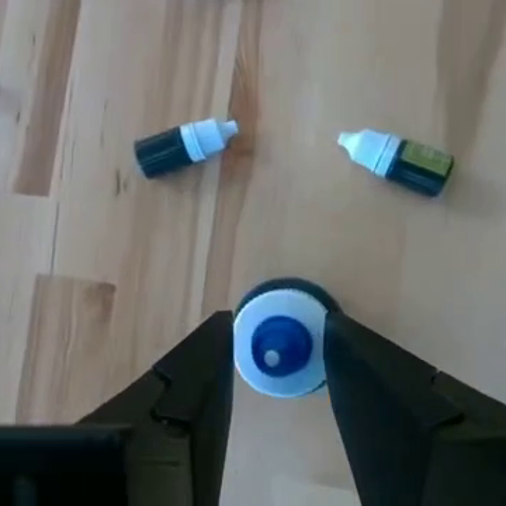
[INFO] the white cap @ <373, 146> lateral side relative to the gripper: right
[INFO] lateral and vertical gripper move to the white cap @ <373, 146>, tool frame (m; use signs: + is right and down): (0.046, -0.033)
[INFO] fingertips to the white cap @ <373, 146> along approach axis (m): 0.105
